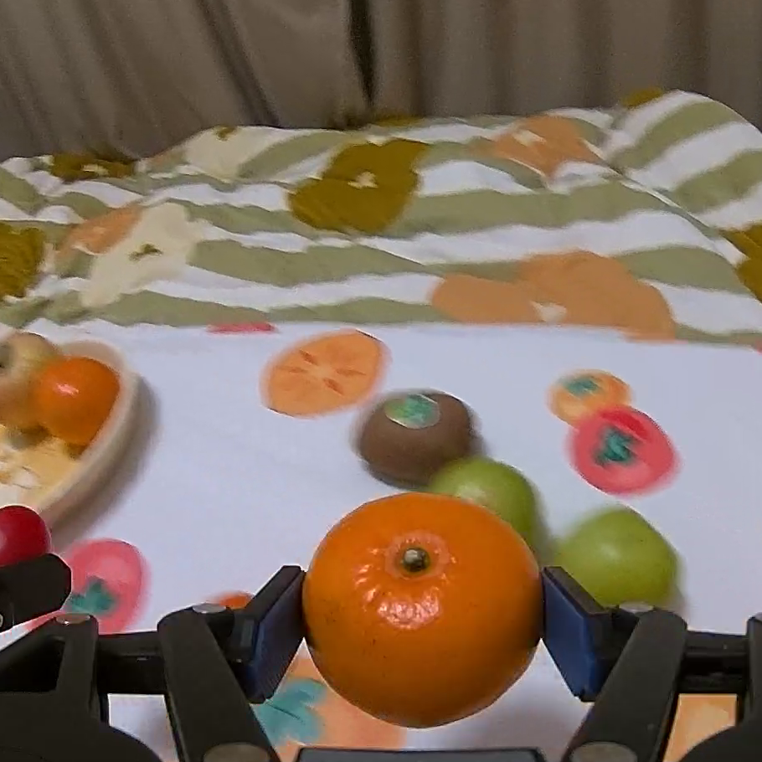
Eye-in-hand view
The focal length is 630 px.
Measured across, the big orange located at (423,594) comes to 4.8 cm.
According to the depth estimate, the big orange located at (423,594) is 11.6 cm from the camera.
